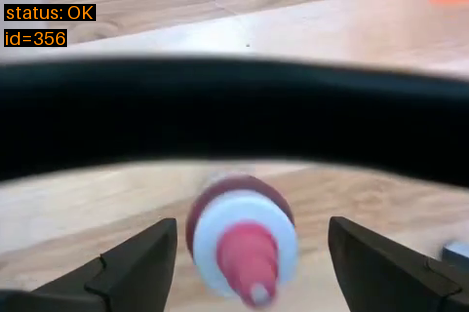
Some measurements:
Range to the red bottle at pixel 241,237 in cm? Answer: about 8.9 centimeters
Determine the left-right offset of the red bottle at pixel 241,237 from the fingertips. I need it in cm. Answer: 0.6 centimeters left
